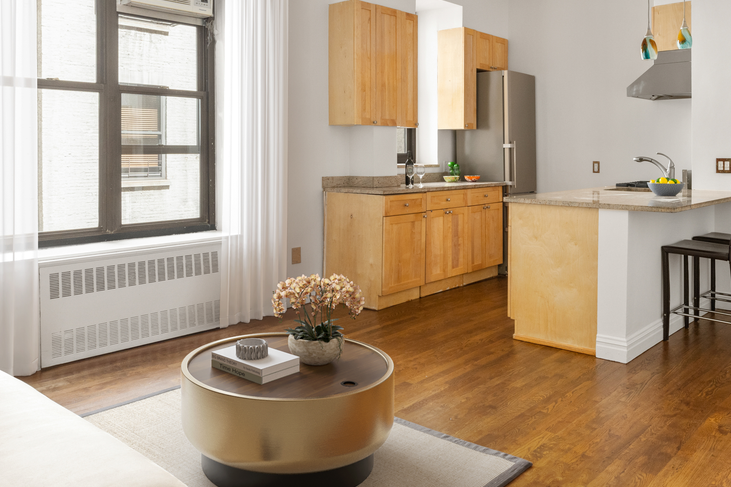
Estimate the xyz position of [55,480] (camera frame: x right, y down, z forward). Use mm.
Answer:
(-716, 538, 1717)

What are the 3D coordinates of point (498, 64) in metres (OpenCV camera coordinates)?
(1.42, -1.90, 6.84)

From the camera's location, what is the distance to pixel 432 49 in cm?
658

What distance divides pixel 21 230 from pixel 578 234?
321 centimetres

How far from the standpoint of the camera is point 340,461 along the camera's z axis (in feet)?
8.00

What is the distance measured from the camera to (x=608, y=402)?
3368mm

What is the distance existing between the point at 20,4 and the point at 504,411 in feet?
10.8

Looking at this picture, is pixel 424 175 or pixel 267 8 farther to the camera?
pixel 424 175

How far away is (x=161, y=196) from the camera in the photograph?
485 centimetres

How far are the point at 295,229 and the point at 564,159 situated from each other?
10.3 ft

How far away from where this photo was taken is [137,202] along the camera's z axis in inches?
186

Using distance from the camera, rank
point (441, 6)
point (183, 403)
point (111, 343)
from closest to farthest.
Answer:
point (183, 403), point (111, 343), point (441, 6)

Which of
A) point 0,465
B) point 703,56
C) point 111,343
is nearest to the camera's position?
point 0,465

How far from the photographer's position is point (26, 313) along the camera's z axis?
3.88 meters

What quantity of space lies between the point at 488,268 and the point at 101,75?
12.4 feet

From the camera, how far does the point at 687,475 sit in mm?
2633

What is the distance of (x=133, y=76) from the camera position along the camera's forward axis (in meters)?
4.57

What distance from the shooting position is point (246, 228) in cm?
487

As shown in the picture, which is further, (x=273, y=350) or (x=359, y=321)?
(x=359, y=321)

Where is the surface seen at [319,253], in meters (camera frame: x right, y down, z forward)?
(-0.37, 0.06, 5.68)

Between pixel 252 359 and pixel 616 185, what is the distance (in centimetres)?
431

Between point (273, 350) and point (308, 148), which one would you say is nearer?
point (273, 350)

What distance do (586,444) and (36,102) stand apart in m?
3.31
